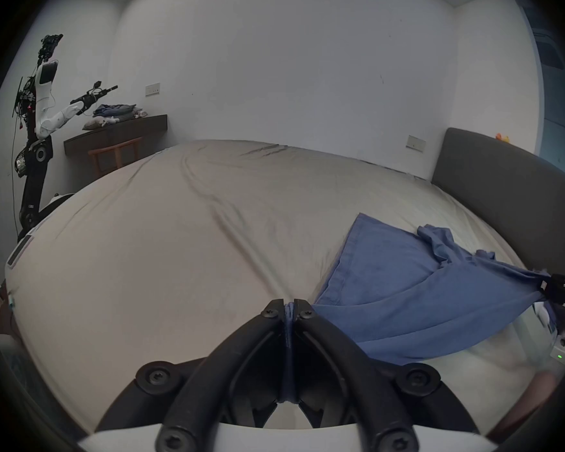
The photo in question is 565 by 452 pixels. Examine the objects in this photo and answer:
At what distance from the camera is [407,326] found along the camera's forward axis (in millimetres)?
188

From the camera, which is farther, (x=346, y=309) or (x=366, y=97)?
(x=366, y=97)

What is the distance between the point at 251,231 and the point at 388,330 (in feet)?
0.969

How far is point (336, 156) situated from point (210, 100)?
3.258ft

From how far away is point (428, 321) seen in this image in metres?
0.187

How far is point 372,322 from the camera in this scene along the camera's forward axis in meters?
0.198

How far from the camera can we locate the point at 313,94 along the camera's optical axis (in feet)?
3.282

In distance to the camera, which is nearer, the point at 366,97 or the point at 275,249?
the point at 275,249

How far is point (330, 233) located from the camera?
0.393m

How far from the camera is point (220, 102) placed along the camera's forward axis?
3.534 feet

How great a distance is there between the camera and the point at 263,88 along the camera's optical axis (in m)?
1.009

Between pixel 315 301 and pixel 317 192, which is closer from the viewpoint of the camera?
pixel 315 301

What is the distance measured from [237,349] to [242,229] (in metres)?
0.319

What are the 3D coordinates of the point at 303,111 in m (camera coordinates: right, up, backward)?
(0.135, 0.769, -1.076)

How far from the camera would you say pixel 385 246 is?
14.07 inches

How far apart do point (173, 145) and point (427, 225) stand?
1.733 m

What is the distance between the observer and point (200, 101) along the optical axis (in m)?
1.076

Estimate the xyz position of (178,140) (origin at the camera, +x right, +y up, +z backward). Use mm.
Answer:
(-858, 696, -1251)

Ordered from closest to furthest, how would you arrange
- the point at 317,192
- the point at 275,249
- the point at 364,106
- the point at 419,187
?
the point at 275,249
the point at 317,192
the point at 419,187
the point at 364,106

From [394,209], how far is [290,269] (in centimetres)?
46.1

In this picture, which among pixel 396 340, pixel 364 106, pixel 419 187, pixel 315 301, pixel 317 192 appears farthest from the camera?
pixel 364 106

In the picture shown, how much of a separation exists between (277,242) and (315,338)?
0.281 meters

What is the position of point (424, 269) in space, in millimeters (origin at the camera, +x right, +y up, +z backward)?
(285, -90, -292)
